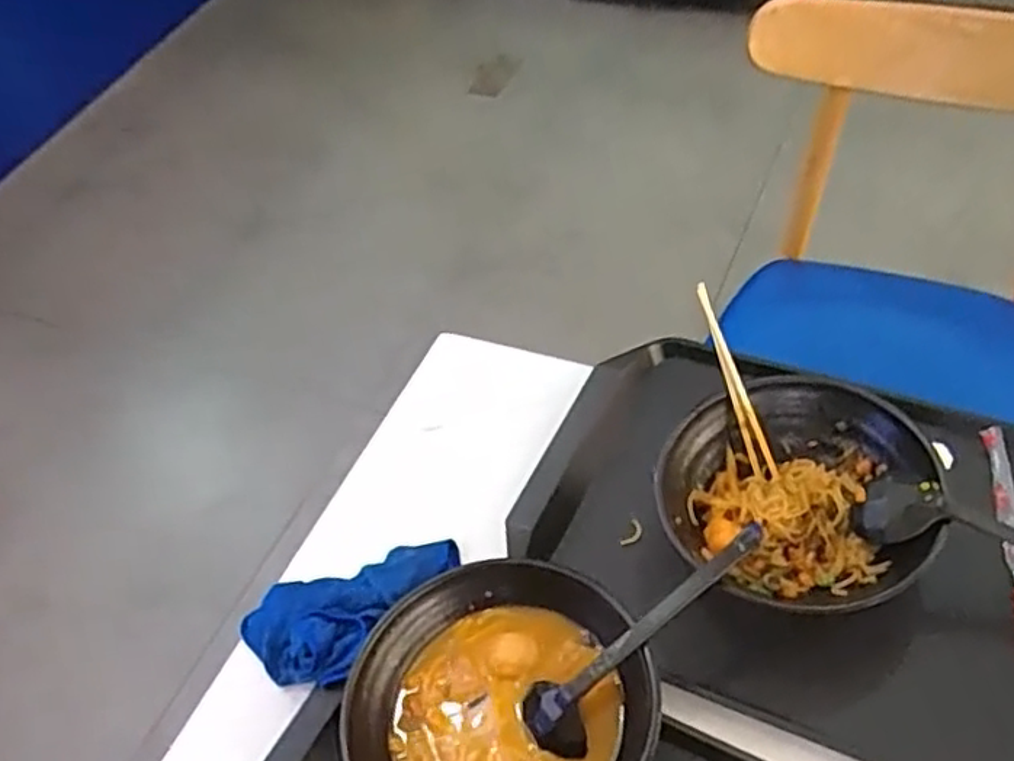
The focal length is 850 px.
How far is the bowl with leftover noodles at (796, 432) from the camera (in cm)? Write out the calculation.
Edge pixels: (653, 477), (936, 477)
Actual size: about 20.1 cm
Size in the image = 936 - 653 = 283 px
Depth = focal length * actual size / size in the image = 850 * 20.1 / 283 = 60.4 cm
